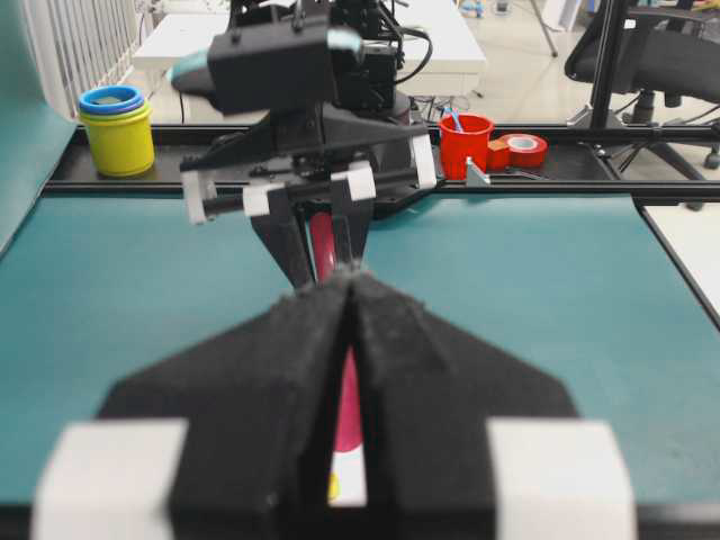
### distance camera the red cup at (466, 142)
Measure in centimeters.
82.5cm

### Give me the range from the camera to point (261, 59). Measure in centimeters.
32.6cm

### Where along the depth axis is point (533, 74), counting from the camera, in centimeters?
347.0cm

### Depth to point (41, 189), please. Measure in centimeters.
79.3cm

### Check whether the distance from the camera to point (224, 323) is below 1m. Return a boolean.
true

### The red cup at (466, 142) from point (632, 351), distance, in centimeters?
33.8cm

